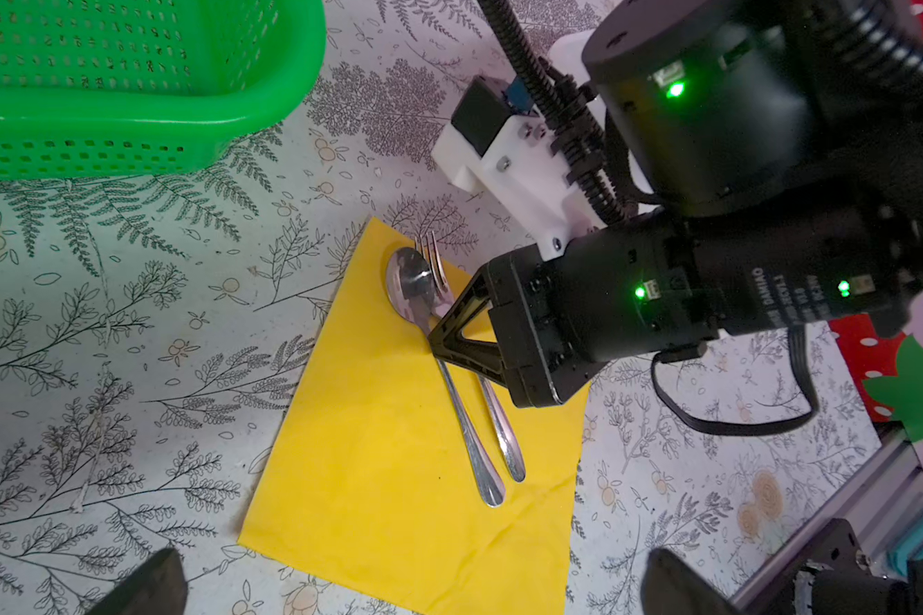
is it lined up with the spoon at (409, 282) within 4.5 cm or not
yep
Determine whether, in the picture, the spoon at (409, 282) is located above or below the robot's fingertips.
above
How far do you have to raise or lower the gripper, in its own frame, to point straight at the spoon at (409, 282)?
3.4 cm down
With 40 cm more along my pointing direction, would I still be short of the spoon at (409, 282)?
nope
